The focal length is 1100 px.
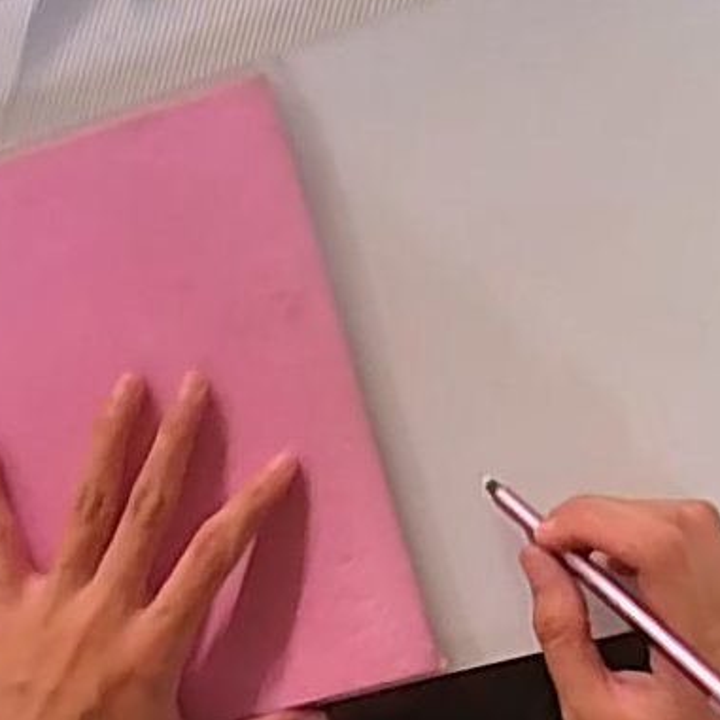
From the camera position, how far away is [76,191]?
15.44 inches

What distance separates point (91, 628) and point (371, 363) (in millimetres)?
134

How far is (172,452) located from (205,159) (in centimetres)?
10.4

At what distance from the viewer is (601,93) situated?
0.392 metres

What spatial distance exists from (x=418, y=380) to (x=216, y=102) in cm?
12.2

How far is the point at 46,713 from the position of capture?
341mm

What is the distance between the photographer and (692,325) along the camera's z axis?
393mm

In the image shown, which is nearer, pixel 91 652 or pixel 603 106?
pixel 91 652

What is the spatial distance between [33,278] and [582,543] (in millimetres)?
211

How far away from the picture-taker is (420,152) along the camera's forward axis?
1.285ft

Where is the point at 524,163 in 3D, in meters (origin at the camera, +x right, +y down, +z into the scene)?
(0.055, -0.067, 0.392)

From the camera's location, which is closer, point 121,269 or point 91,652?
point 91,652

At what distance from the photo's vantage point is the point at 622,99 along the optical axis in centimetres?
39.2

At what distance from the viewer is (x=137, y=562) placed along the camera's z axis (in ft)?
1.188

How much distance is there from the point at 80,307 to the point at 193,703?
14.6 cm

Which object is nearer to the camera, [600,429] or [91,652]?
[91,652]

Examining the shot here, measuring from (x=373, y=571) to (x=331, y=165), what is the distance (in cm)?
14.4

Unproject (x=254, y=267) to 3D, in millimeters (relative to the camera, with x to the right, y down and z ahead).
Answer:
(-38, -32, 390)

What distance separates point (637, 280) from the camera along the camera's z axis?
393mm

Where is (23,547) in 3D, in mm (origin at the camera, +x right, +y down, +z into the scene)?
(-119, 66, 375)

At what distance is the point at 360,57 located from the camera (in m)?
0.397
